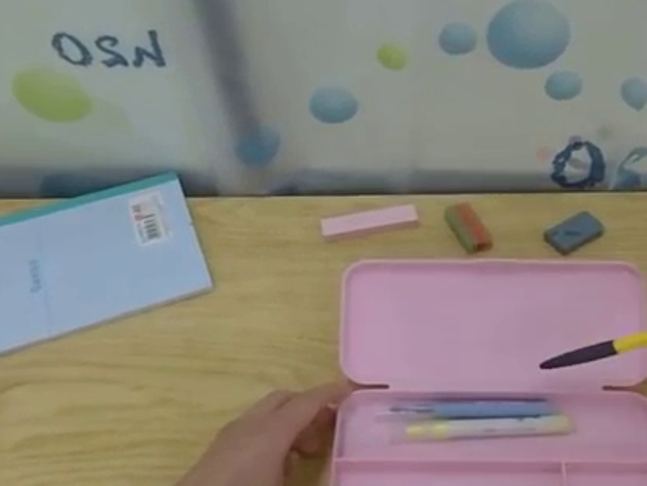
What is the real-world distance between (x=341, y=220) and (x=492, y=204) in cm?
13.0

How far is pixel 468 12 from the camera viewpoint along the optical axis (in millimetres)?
515

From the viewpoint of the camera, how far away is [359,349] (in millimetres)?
501

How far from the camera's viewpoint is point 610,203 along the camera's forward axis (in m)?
0.609

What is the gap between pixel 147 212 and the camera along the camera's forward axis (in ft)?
2.073

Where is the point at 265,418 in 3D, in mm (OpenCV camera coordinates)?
(-30, 107, 436)

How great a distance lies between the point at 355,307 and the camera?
0.506 metres

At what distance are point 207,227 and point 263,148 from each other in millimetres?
84

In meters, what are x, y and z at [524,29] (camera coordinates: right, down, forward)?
(0.145, -0.171, 0.518)

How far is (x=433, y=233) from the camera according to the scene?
23.58 inches

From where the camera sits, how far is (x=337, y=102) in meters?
0.587

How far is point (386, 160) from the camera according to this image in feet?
2.035

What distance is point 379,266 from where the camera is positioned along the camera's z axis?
1.676 ft

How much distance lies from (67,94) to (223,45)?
0.458 feet

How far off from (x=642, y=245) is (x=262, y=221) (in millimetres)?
304

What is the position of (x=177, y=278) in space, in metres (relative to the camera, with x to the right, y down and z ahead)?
(-0.107, 0.029, 0.587)
